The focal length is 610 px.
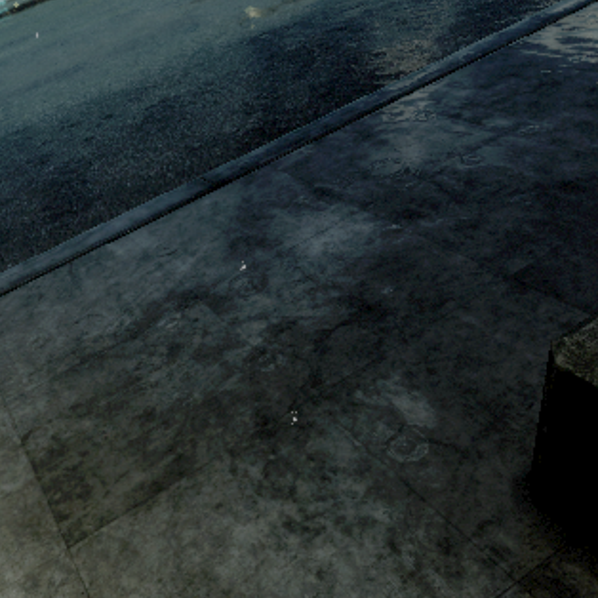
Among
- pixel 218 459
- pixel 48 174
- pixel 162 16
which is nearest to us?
pixel 218 459

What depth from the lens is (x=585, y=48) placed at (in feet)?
20.0

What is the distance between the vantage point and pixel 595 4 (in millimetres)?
6954

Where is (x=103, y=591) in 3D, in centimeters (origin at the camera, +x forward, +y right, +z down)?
(236, -82, 123)

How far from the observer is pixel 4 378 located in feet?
11.9

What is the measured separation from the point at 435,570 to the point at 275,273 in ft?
7.34

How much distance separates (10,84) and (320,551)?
1079cm

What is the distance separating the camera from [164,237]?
15.4ft

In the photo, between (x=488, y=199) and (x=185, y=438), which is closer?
(x=185, y=438)

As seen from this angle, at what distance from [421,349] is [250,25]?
8.49 metres

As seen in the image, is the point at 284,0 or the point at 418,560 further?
the point at 284,0

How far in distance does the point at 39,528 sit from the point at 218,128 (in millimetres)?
5296

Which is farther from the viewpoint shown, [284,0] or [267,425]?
[284,0]

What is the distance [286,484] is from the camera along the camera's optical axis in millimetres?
2686

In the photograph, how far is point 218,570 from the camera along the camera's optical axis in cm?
238

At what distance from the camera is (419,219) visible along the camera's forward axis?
4280 mm

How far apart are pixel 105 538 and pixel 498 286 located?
2.48 meters

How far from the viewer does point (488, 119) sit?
209 inches

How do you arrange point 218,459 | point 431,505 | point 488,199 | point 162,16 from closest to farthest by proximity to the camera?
point 431,505 < point 218,459 < point 488,199 < point 162,16

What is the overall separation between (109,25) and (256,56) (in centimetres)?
541

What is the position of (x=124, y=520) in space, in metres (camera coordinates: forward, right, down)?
(2.63, -0.81, 1.03)

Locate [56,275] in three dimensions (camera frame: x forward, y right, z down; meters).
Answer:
(4.53, -1.88, -0.17)

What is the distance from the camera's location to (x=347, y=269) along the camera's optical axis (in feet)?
13.0
